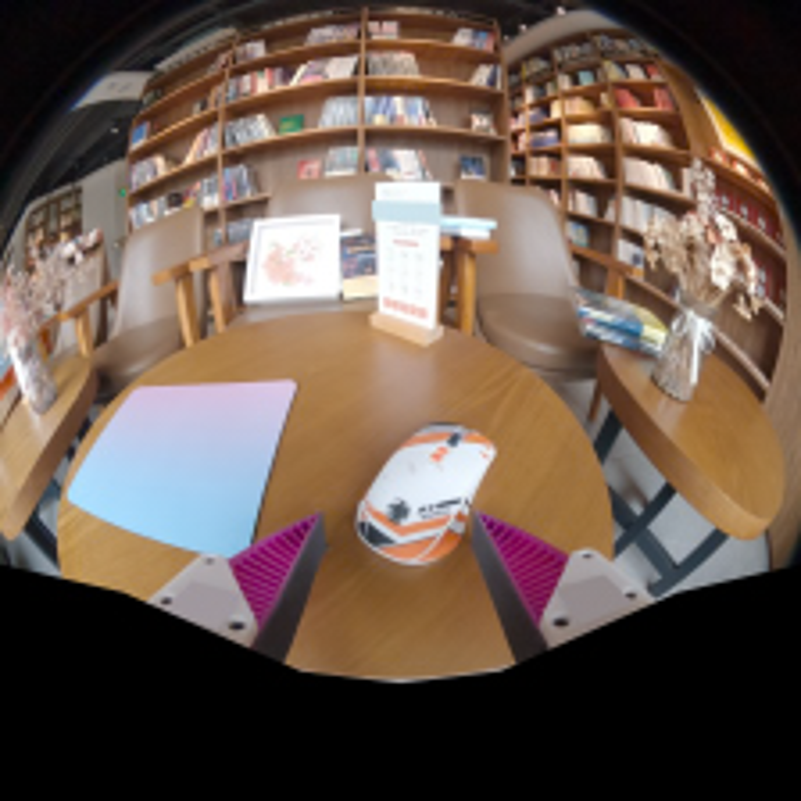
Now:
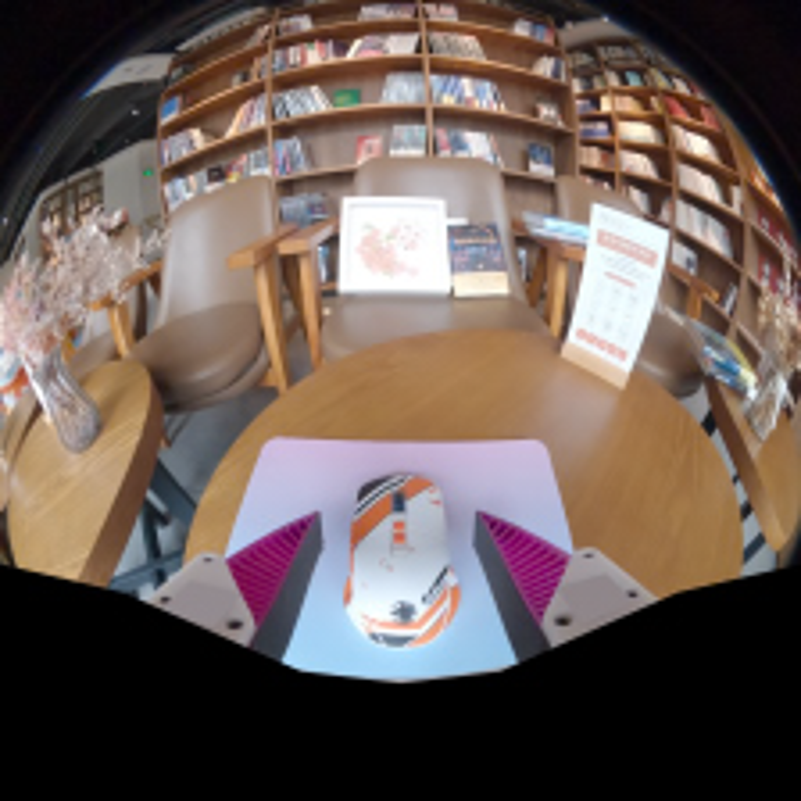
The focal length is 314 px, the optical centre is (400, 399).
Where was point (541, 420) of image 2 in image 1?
[310, 368]
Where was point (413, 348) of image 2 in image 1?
[249, 330]
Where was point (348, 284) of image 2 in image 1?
[253, 294]
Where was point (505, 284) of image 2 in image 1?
hidden
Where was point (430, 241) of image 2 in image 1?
[325, 252]
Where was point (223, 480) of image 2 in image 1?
[106, 413]
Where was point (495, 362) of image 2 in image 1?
[303, 334]
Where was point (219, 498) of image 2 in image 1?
[101, 422]
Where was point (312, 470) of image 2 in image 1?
[147, 403]
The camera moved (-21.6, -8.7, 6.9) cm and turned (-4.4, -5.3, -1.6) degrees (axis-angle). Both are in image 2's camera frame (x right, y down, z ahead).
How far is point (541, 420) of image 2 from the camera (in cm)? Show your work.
Match in image 1: (310, 368)
Lens distortion: too large to triangulate
Depth by eye ≈ 29.7 cm
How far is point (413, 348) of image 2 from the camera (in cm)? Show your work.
Match in image 1: (249, 330)
Lens distortion: too large to triangulate
Depth by eye ≈ 40.1 cm
